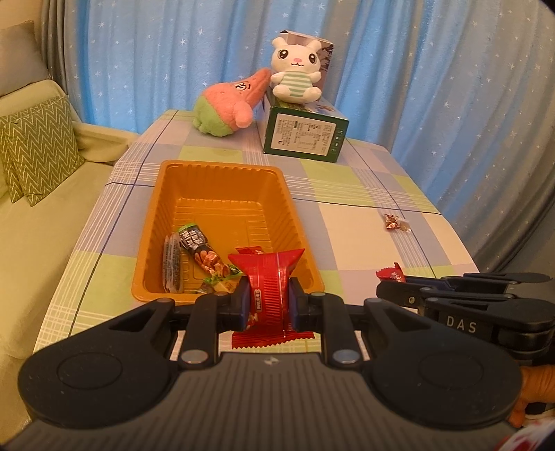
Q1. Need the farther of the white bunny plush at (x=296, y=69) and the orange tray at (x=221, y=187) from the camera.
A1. The white bunny plush is more distant.

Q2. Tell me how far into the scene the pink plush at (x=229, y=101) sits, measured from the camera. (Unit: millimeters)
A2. I'd estimate 601 millimeters.

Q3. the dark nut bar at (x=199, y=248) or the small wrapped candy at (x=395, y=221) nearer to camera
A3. Pretty sure it's the dark nut bar.

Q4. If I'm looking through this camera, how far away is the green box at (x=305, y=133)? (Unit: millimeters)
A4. Roughly 611 millimeters from the viewpoint.

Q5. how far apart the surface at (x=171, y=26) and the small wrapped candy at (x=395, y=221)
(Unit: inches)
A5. Straight line: 41 inches.

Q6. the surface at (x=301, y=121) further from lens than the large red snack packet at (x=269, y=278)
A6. Yes

